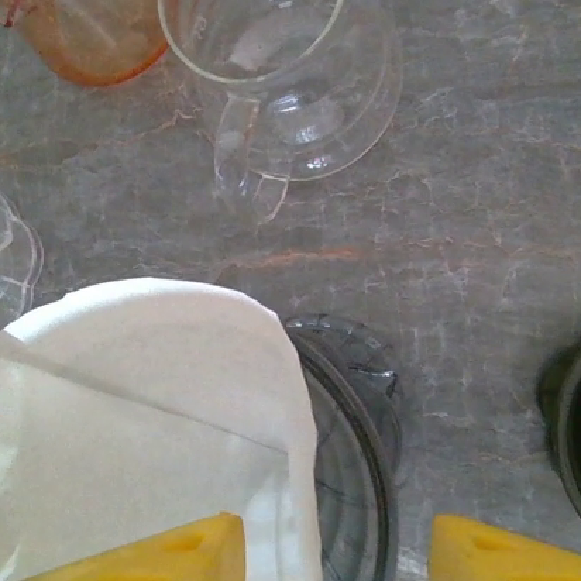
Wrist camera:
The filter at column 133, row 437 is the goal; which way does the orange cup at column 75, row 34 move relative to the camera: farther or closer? closer
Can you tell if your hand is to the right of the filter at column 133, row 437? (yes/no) Yes
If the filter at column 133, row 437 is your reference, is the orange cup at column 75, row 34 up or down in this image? up
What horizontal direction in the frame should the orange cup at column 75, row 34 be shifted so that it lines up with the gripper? right
